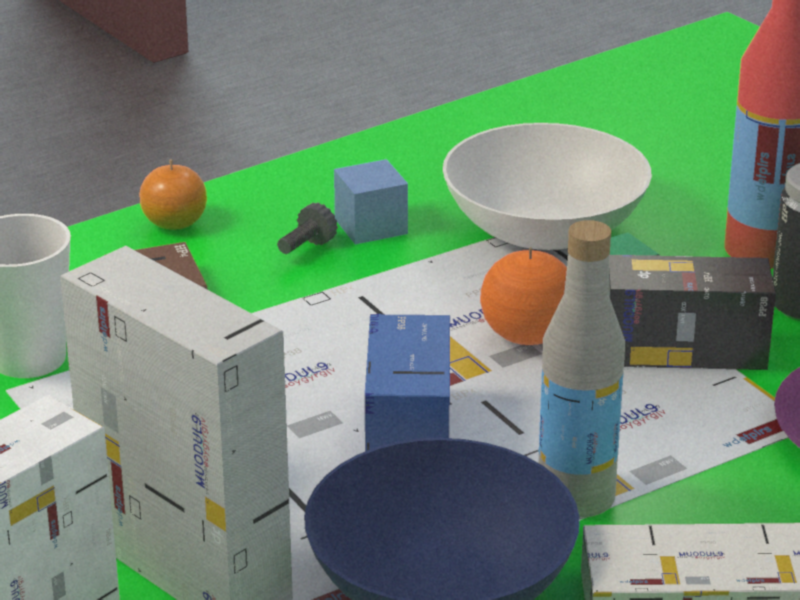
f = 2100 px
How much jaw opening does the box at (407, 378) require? Roughly 0.06 metres.
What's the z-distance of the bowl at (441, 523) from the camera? 1.56 metres or so.
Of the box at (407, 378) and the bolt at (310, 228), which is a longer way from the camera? That's the bolt.
